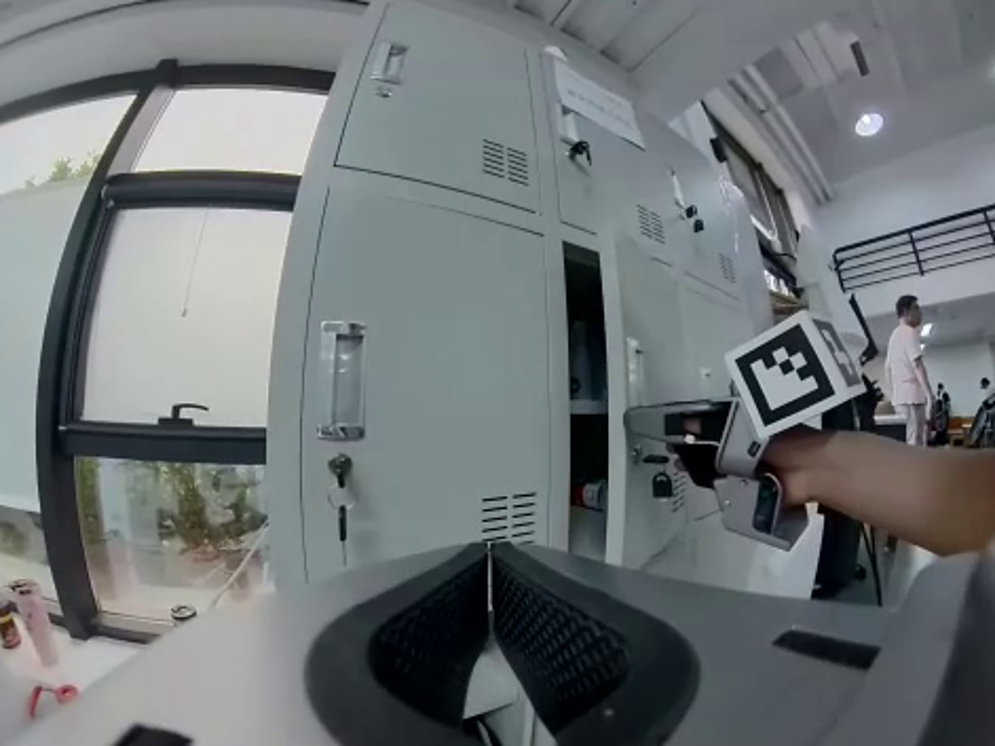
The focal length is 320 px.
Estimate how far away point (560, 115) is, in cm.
43.7
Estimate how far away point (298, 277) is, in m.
0.27
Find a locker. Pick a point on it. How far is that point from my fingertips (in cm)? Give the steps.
Where the fingertips would meet: pixel (508, 534), depth ≈ 11.0 cm
Locker: pixel (442, 292), depth ≈ 32.4 cm
Ahead = object depth − fingertip depth = 32.4 − 11.0 = 21.4 cm
Right of the fingertips ≈ -5.4 cm
Down from the fingertips ≈ -15.3 cm
Total distance = √(ahead² + right² + down²) = √(21.4² + (-5.4)² + (-15.3)²) = 26.9 cm
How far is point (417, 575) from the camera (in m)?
0.08
